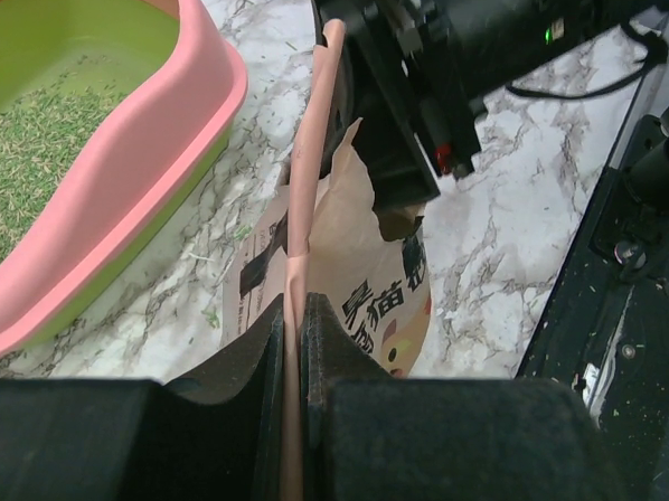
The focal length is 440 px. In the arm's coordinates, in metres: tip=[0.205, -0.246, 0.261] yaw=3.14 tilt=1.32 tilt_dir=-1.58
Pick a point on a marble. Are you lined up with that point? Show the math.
Marble: at (501, 225)
Where the gripper would land if lowered straight down: (299, 303)
Error right in the picture ≈ 0.202 m
Error up in the picture ≈ 0.162 m
Picture right, in the arm's axes = (cos(yaw), sin(yaw)) = (cos(3.14), sin(3.14)) = (-1.000, 0.002)
Picture up, in the arm's axes = (-sin(yaw), cos(yaw)) = (-0.002, -1.000)
Move = error right * picture right + error up * picture up = 0.202 * (-1.000, 0.002) + 0.162 * (-0.002, -1.000) = (-0.202, -0.162) m
Goal = tip + move = (0.205, -0.246) + (-0.202, -0.162) = (0.003, -0.408) m
Distance to move = sqrt((-0.202)^2 + (-0.162)^2) = 0.259 m
Lined up (within 0.02 m)? 0.259 >= 0.02, so no
